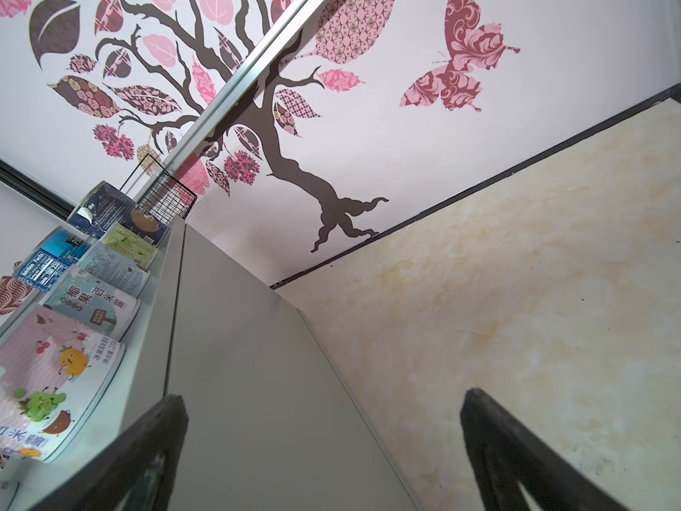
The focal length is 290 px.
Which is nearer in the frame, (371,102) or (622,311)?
(622,311)

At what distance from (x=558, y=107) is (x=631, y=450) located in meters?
0.472

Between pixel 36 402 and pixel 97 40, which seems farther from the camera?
pixel 97 40

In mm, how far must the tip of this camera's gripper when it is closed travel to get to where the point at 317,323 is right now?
561

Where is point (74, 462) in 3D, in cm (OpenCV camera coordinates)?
(-14.2, 10.3, 14.8)

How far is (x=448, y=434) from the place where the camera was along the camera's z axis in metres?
0.373

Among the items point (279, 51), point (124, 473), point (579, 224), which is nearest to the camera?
point (124, 473)

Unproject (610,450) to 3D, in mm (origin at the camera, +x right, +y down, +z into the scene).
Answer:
(246, 167, 287)

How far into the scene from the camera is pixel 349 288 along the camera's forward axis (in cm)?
64.7

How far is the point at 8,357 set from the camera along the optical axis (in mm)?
151

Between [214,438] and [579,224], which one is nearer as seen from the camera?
[214,438]

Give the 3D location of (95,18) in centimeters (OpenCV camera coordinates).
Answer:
(-41.8, -37.8, 44.4)

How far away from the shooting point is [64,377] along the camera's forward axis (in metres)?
0.167

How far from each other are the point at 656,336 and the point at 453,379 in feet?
0.672

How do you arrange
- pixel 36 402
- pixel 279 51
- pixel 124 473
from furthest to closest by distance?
1. pixel 279 51
2. pixel 36 402
3. pixel 124 473

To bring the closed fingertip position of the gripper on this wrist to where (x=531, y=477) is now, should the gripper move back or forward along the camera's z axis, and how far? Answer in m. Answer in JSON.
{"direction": "back", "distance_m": 0.025}

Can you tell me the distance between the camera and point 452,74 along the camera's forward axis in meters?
0.491

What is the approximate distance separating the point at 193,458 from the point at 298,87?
536 mm

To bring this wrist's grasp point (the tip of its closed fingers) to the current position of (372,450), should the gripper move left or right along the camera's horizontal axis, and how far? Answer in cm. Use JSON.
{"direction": "right", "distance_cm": 4.5}

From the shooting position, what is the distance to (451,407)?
0.388 metres

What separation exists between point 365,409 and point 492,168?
0.484 metres

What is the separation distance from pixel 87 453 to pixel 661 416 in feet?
1.436

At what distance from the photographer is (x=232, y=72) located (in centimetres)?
50.0

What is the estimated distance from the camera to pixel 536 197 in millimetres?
481

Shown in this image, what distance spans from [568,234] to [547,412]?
0.225 meters

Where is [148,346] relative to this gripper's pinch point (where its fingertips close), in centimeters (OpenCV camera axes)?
(-12.5, 1.2, 9.5)

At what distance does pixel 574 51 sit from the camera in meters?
0.455
